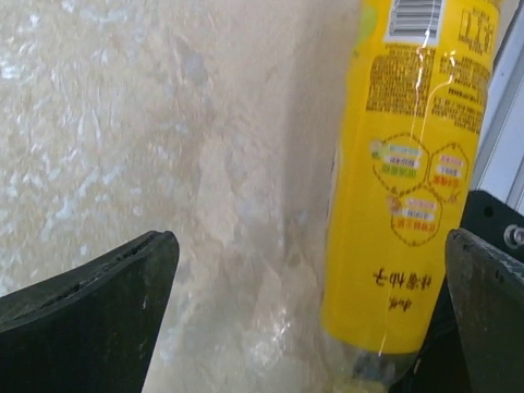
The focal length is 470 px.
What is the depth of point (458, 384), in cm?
19.8
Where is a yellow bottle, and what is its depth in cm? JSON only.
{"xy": [419, 71], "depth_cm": 18.8}
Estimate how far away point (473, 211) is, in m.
0.254
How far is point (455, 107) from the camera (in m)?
0.191
